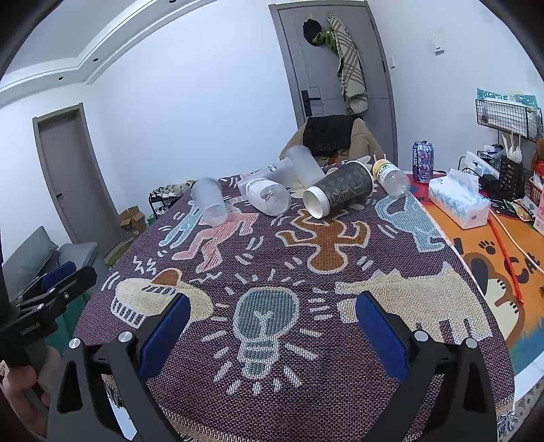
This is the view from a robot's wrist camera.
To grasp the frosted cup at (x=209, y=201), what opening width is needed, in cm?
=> approx. 6.8cm
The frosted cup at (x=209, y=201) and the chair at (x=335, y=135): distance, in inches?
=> approx. 31.4in
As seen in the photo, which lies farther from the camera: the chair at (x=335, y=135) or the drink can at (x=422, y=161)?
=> the chair
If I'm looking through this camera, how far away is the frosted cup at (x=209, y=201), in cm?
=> approx. 47.1cm
